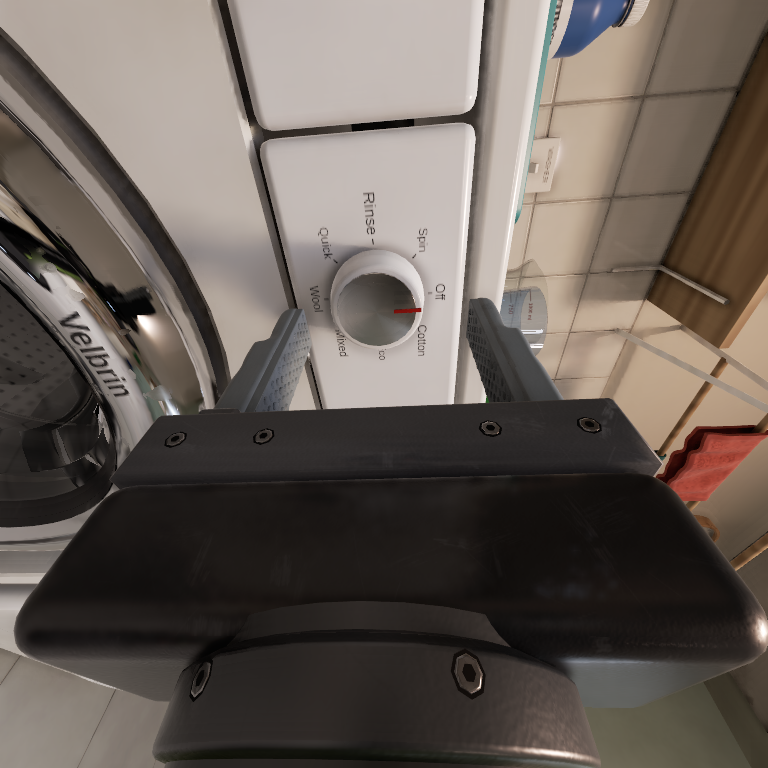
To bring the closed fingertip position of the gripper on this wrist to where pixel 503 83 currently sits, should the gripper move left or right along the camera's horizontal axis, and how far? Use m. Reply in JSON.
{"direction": "right", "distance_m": 0.047}

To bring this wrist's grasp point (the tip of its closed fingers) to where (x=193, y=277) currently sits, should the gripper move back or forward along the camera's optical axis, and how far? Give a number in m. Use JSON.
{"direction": "forward", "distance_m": 0.029}

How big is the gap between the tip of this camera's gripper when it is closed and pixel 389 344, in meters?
0.026

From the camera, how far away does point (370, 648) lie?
3.6cm

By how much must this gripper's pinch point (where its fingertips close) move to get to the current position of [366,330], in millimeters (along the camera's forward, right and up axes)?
(18, -11, -1)

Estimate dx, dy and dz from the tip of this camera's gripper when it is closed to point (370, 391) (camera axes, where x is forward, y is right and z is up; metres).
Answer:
(0.072, -0.011, -0.036)

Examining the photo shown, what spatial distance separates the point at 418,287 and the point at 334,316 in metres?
0.046

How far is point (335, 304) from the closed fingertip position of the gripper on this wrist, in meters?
0.030

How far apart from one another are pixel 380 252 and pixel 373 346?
0.163ft

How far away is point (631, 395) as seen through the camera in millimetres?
974

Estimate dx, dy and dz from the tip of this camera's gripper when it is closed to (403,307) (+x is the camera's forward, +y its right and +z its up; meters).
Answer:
(0.009, 0.009, 0.009)

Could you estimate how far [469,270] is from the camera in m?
0.184

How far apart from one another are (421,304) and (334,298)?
0.148 feet

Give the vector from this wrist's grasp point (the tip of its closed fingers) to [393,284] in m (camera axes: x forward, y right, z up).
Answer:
(0.002, 0.003, 0.019)

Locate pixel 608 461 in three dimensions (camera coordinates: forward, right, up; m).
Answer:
(0.063, 0.043, -0.015)

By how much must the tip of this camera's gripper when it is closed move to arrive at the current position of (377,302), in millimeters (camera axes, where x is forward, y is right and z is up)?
(8, -5, 11)

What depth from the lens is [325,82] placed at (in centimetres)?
13.3

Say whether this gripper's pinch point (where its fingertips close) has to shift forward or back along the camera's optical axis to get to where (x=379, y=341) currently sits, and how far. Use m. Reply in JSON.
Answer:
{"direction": "forward", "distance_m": 0.022}

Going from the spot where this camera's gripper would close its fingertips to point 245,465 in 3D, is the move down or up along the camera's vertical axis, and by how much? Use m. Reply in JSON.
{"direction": "down", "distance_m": 0.047}

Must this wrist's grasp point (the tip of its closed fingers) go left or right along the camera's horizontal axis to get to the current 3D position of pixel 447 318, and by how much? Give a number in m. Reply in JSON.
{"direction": "right", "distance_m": 0.037}
